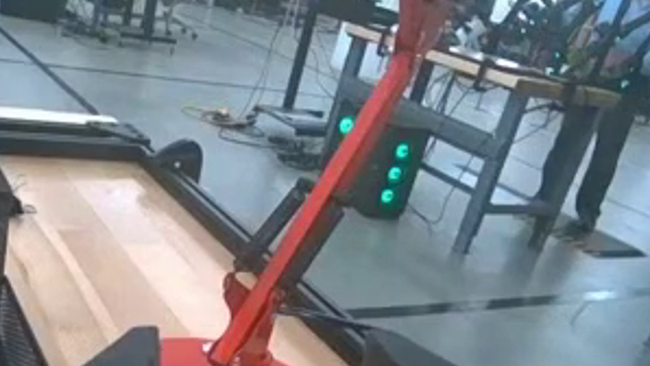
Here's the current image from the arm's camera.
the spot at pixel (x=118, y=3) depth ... 477 cm
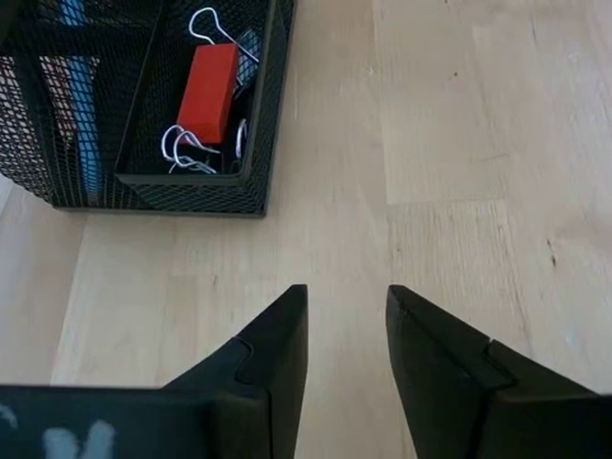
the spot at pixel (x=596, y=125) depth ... 18 cm
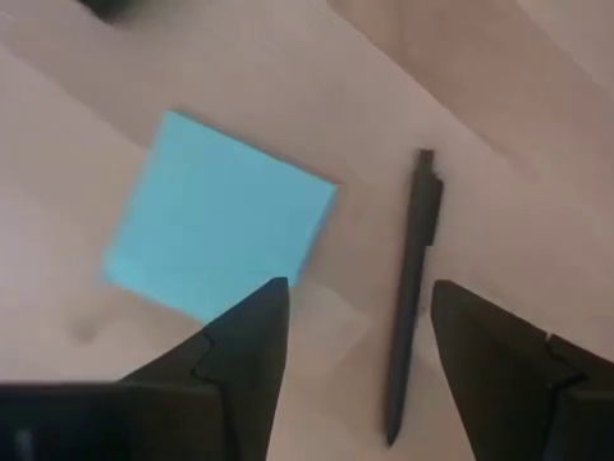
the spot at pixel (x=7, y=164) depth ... 18 cm
